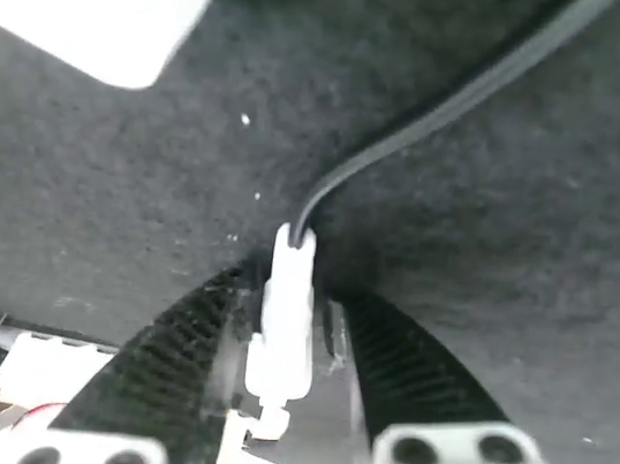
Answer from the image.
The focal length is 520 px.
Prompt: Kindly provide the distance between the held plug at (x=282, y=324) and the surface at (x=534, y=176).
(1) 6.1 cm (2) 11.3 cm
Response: 1

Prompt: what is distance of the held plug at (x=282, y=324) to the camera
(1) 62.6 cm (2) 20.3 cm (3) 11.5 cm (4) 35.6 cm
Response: 3

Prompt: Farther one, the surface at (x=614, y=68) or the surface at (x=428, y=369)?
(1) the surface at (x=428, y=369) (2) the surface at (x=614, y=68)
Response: 1

